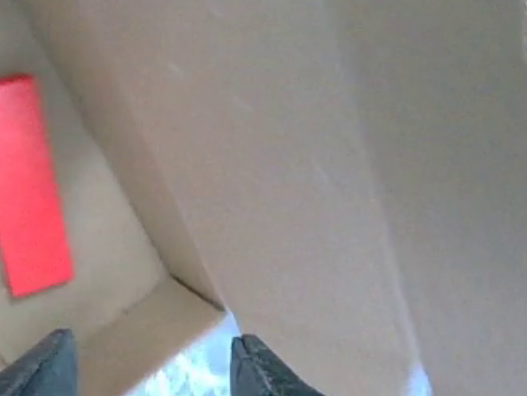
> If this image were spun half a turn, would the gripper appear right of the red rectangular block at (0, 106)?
No
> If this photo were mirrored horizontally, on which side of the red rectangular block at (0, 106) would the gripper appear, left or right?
Left
